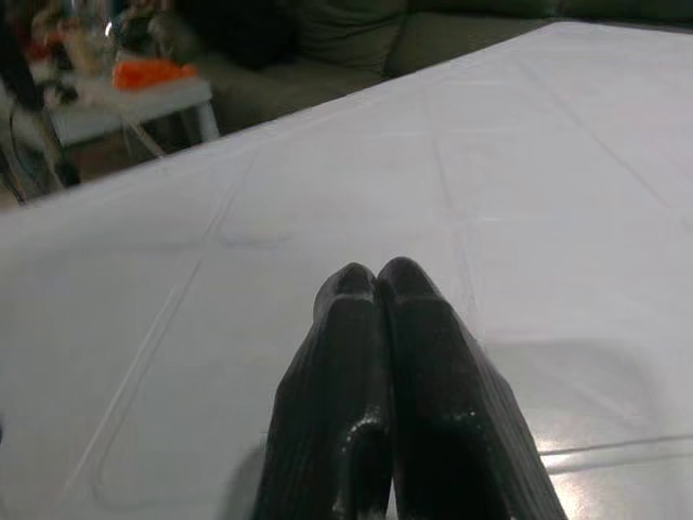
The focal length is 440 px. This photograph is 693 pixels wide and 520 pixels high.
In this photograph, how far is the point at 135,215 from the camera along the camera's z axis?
0.220 meters

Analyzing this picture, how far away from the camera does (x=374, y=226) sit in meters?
0.209

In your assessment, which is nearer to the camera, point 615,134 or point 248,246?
point 248,246

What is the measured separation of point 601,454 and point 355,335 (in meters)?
0.096

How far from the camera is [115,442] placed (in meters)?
0.124

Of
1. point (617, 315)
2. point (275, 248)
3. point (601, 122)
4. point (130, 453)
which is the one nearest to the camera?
point (130, 453)

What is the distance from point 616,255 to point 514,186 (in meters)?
0.066

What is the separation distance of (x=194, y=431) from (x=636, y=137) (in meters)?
0.318

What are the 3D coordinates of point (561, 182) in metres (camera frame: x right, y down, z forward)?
(0.120, -0.041, 0.243)

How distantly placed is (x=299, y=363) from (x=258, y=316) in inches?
3.74

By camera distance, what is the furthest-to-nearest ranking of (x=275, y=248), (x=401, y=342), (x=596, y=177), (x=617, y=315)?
(x=596, y=177) → (x=275, y=248) → (x=617, y=315) → (x=401, y=342)

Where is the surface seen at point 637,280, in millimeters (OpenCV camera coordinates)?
(118, 10, 177)

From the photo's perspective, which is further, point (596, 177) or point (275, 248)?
point (596, 177)

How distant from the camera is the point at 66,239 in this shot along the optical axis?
20.3 cm

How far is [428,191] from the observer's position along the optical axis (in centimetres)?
23.5

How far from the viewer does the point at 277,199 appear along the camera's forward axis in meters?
0.229

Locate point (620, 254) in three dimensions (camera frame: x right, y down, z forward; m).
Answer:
(0.120, -0.001, 0.191)

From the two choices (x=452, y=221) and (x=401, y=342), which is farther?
(x=452, y=221)

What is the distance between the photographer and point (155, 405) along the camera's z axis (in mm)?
133

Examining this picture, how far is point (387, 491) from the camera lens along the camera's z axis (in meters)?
0.063

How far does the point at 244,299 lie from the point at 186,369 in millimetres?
35

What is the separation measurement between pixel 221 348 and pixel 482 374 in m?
0.108

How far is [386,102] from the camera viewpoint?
1.152 feet
